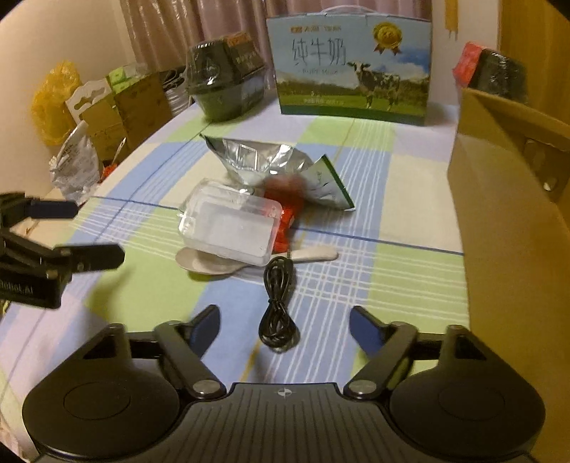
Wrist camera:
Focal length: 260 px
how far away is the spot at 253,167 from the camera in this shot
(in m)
The z-distance from the camera to the spot at 253,167 is 0.283 m.
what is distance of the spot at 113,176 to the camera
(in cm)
The camera is separated from the spot at 113,176 by 44.1 cm.
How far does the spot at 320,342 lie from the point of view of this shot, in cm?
Along the camera's viewing axis, the spot at 320,342 is 20.0 cm out.
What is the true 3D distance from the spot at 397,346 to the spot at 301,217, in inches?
As the crow flies, the spot at 397,346 to the spot at 301,217 is 9.0 in.
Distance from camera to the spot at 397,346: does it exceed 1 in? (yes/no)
yes
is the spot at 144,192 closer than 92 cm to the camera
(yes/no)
yes
